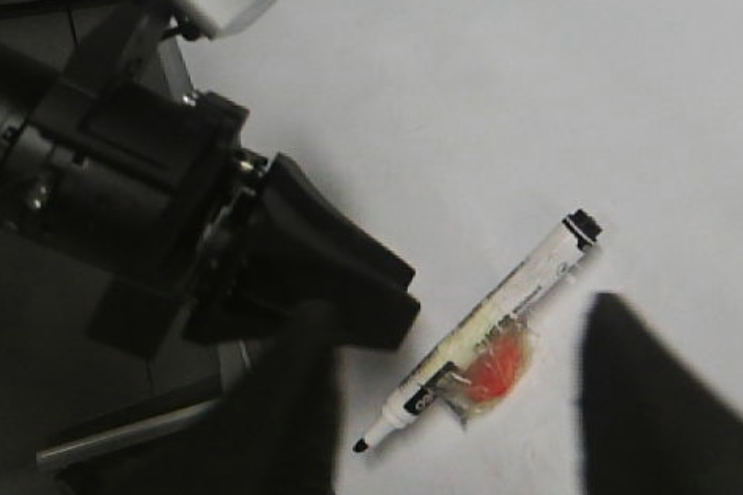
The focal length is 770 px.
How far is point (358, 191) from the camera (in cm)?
42.0
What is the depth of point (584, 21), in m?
0.373
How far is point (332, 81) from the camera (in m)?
0.479
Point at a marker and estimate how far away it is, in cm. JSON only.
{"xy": [499, 317], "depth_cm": 30.6}
